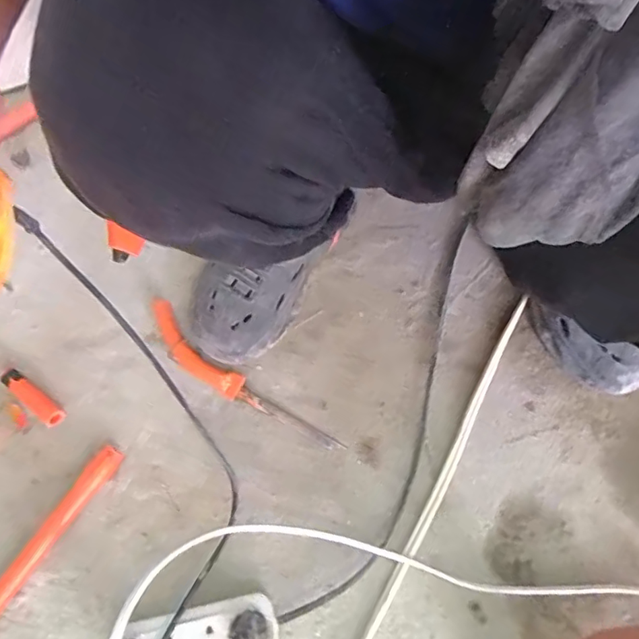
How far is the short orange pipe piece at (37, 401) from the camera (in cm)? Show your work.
Endpoints: (3, 374), (60, 423)
Physical size ≈ 8.3 cm
Size in the image = sqrt((60 - 3)^2 + (423 - 374)^2) = 75 px
Focal length ≈ 510 px
Distance = focal length * physical size / size in the image = 510 * 8.3 / 75 = 56.4 cm
